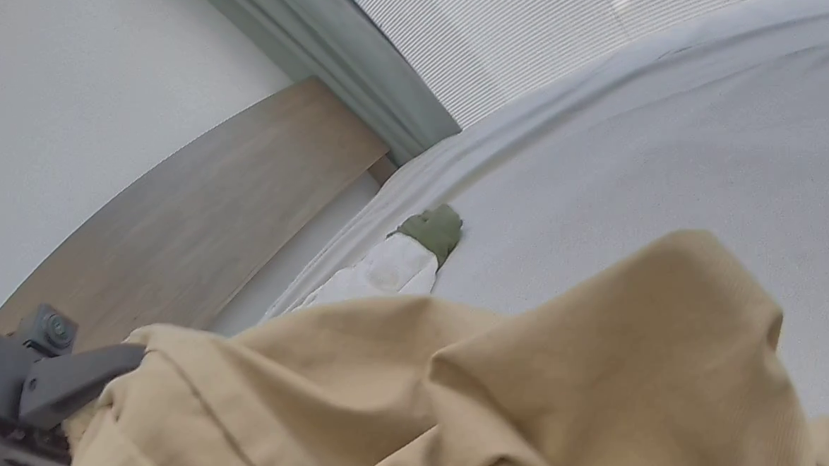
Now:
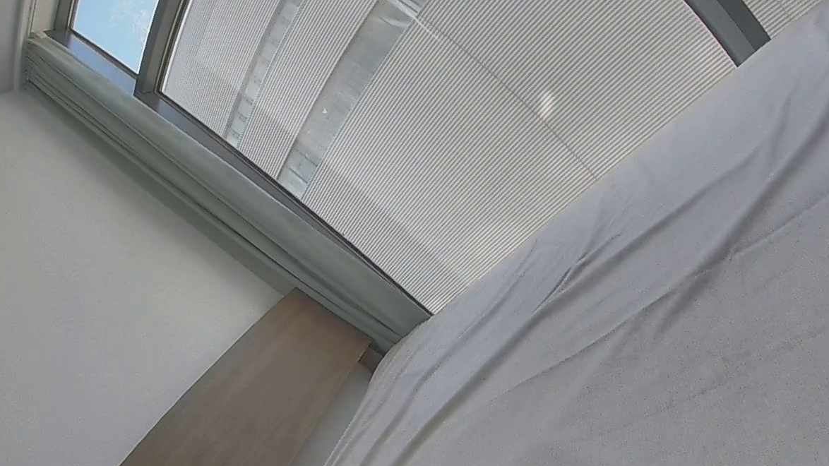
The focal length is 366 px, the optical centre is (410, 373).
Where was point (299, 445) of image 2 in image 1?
[288, 237]
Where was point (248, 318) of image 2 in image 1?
[250, 96]
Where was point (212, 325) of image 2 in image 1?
[209, 100]
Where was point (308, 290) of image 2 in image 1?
[328, 79]
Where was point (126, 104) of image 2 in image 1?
out of view
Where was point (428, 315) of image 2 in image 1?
[460, 130]
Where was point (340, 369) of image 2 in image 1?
[348, 170]
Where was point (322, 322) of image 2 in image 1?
[337, 117]
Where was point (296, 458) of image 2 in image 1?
[282, 254]
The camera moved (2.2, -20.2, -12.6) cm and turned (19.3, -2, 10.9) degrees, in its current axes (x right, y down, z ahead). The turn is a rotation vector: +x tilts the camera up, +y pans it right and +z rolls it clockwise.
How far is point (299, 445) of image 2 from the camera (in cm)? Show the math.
Match in image 1: (288, 237)
Lens distortion: too large to triangulate
Estimated depth ~ 113.1 cm
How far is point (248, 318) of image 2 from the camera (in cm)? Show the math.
Match in image 1: (250, 96)
Lens distortion: too large to triangulate
Estimated depth ~ 133.9 cm
